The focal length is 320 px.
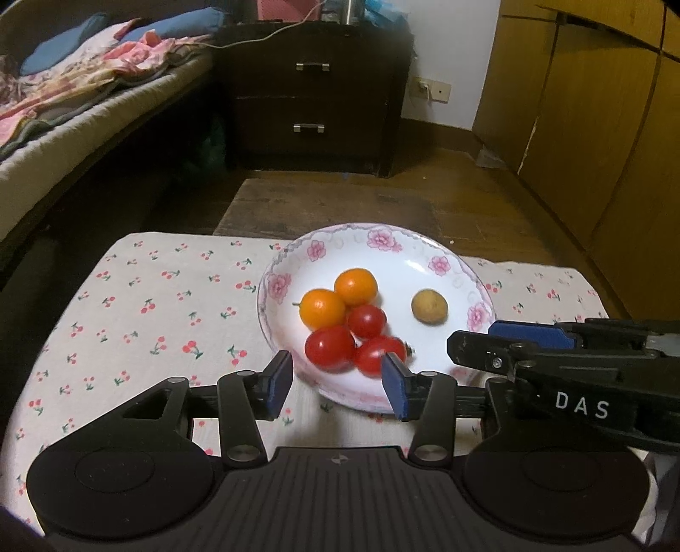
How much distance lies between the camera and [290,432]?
0.192 meters

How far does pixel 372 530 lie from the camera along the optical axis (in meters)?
0.040

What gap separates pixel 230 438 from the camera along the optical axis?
0.066 meters

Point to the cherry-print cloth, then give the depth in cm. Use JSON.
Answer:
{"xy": [148, 314], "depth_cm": 24.2}

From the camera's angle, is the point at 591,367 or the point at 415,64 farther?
the point at 415,64

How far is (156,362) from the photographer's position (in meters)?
0.211

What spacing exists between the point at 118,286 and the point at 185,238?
0.092m

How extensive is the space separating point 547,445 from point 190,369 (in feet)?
0.742

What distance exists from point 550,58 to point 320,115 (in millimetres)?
783

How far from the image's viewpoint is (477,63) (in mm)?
998

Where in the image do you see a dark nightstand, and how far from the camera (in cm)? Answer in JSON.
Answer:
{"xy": [314, 93], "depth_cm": 80.3}

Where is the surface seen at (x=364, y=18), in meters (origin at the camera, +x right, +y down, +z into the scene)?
(0.076, -0.791, 0.686)

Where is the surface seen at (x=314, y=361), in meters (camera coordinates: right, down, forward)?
(-0.016, 0.050, 0.203)

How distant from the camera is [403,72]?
2.507ft

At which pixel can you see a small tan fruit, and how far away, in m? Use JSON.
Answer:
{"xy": [429, 306], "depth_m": 0.241}

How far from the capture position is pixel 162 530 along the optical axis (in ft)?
0.115

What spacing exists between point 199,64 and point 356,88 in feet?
1.481

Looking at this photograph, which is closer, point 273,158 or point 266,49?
point 266,49

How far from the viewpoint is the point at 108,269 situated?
0.272 m

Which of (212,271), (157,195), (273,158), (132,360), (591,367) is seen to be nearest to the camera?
(591,367)
